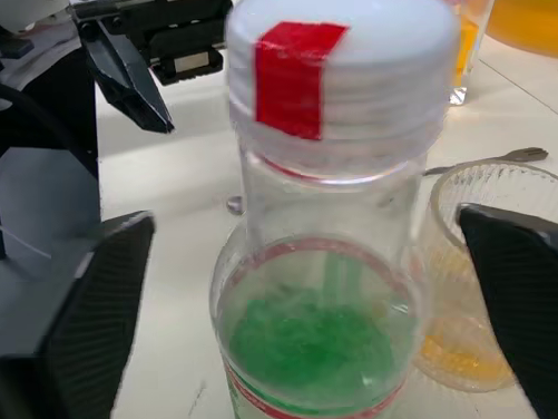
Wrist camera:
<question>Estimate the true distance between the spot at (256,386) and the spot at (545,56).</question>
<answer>19.7 in</answer>
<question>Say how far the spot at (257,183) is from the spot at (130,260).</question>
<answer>1.2 in</answer>
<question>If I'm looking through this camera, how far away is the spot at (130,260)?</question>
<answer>3.5 in</answer>
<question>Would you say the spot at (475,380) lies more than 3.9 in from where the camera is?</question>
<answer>yes</answer>
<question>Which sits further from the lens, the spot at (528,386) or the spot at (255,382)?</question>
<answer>the spot at (255,382)</answer>
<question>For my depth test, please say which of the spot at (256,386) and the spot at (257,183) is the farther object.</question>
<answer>the spot at (256,386)</answer>
